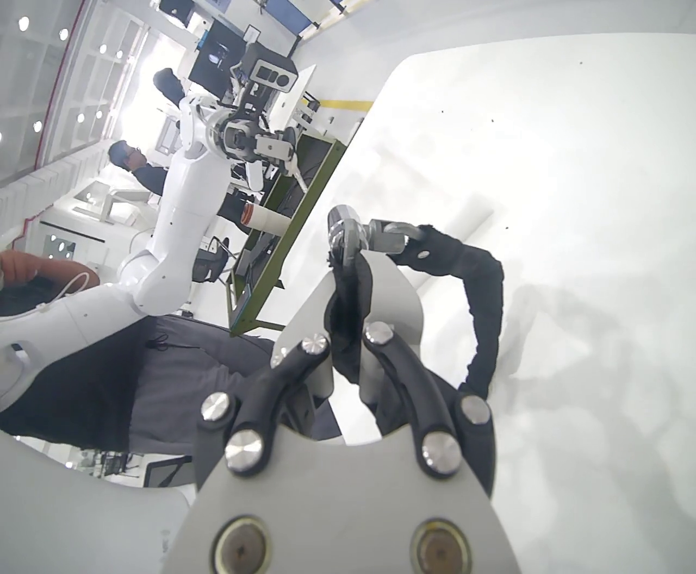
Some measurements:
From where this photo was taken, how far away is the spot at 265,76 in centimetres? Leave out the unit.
33.3
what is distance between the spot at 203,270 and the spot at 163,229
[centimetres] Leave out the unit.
300.5
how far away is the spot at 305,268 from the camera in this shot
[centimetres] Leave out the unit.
60.8
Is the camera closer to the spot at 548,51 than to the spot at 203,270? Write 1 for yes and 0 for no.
1
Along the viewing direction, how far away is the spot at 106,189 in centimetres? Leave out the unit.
452.7
